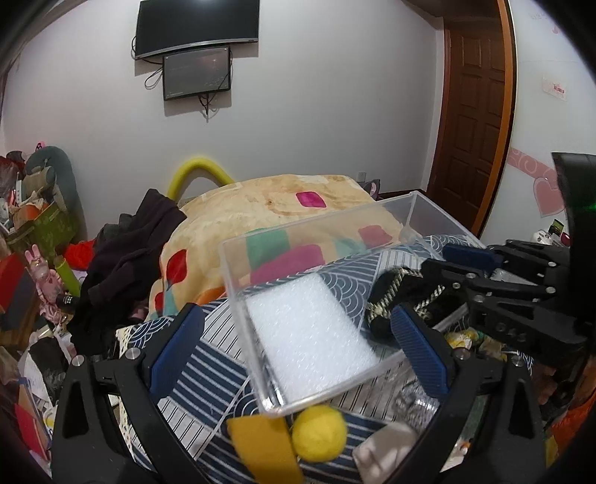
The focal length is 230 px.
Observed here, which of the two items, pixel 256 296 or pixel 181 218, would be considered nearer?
pixel 256 296

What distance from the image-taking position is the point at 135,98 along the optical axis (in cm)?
87.7

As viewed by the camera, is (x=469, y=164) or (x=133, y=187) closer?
(x=133, y=187)

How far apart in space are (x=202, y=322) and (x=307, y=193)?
0.72 m

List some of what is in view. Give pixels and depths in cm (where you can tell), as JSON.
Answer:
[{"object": "mustard cloth", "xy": [265, 443]}, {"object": "wooden door", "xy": [473, 112], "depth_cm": 127.0}, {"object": "yellow felt ball", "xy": [319, 434], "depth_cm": 10.9}, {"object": "grey cloth", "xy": [384, 451]}, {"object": "beige blanket", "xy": [268, 209], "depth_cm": 65.2}, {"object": "white foam block", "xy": [309, 331], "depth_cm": 18.1}]

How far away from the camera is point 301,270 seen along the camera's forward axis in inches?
9.66

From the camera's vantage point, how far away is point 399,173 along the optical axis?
1.96 meters

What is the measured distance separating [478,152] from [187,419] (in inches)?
87.52

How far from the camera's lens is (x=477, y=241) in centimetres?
19.3

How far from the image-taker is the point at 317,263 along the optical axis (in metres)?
0.26

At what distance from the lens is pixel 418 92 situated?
4.979 feet

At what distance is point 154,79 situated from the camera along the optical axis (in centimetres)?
86.5

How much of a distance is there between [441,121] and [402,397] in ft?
7.62

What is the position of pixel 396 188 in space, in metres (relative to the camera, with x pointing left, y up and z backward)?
(-0.967, 0.506, -2.060)

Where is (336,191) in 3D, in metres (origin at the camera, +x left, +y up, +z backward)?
(-0.142, 0.178, -0.817)

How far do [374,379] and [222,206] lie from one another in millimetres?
573

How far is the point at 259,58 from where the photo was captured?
3.400ft

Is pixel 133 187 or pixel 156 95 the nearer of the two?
pixel 156 95
